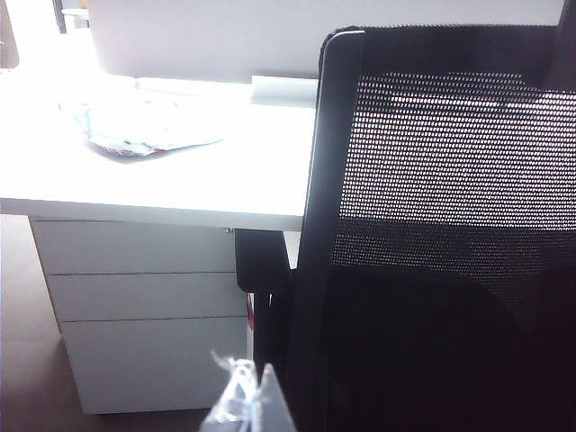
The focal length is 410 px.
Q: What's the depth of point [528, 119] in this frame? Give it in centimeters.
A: 35.7 centimeters
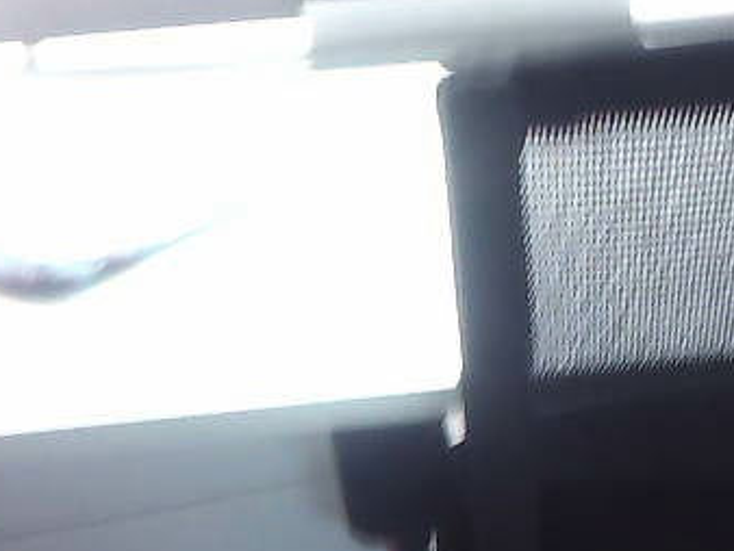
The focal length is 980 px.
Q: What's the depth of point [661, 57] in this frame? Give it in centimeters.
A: 34.4 centimeters
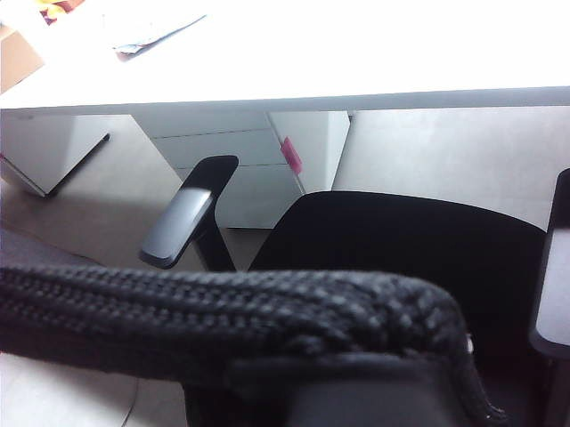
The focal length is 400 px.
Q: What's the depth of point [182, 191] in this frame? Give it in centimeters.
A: 71.2 centimeters
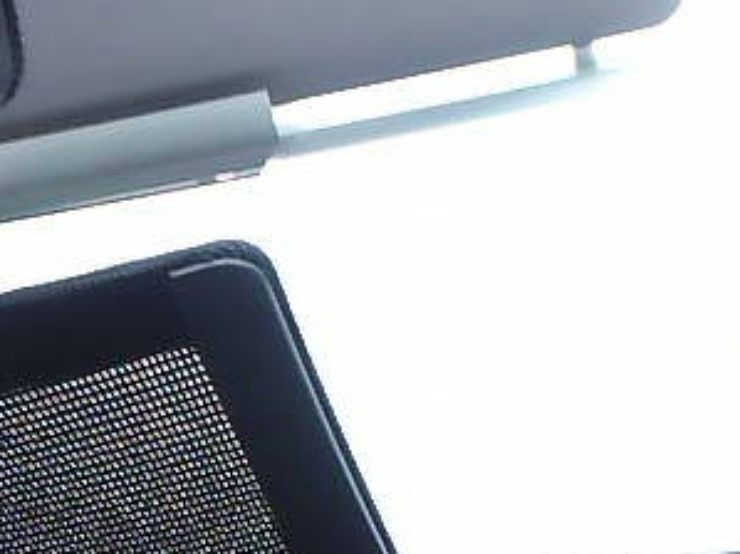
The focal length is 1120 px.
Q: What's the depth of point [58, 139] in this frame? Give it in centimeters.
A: 119.2 centimeters
